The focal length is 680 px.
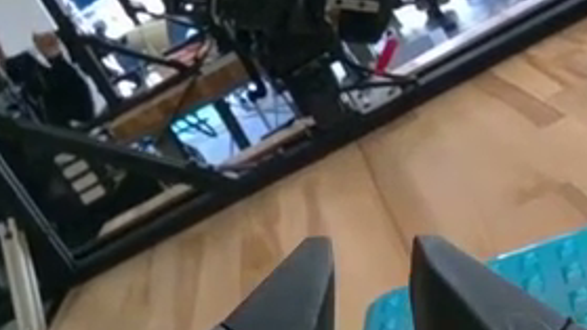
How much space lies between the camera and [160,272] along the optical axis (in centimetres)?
70.6

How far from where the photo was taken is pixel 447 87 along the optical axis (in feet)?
2.46

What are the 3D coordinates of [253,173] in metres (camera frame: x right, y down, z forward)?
(-0.044, 0.009, 0.778)

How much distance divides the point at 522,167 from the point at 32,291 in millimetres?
536

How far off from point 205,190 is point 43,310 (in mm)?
218

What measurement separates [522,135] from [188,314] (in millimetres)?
320

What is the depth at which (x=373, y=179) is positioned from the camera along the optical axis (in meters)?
0.64

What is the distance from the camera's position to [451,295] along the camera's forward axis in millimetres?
85

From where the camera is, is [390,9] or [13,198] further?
[13,198]

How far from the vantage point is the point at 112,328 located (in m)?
0.64

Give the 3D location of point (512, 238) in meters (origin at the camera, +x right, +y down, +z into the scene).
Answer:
(0.143, 0.048, 0.443)

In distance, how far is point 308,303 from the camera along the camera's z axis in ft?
0.26

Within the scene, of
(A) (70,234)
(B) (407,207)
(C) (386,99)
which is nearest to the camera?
(B) (407,207)

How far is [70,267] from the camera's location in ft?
2.63

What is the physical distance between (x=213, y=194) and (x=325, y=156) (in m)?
0.14

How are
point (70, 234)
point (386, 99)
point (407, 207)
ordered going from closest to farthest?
point (407, 207) → point (386, 99) → point (70, 234)

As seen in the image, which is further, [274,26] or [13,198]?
[13,198]

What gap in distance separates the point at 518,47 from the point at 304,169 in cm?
27.2

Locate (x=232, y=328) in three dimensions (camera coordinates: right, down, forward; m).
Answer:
(-0.006, 0.018, 0.074)

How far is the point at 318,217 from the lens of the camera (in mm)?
624

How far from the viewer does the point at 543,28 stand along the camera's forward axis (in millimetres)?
741

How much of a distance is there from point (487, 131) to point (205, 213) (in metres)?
0.34
